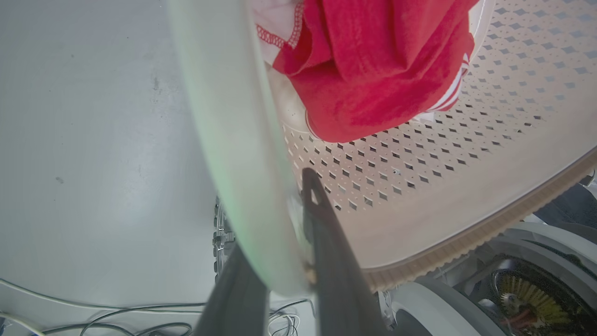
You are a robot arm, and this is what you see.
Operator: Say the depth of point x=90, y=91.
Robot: 0.353 m
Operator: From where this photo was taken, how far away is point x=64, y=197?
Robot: 0.411 m
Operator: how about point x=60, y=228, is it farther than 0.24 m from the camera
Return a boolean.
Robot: True
